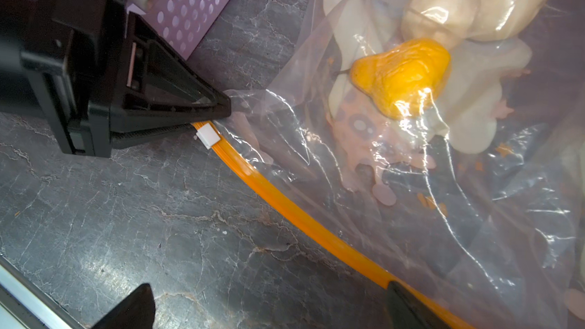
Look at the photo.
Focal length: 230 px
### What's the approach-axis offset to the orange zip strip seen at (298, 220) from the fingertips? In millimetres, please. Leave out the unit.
114

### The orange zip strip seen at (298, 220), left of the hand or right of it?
right

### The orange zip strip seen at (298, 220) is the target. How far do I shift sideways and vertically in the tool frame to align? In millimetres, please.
right 27 / down 54

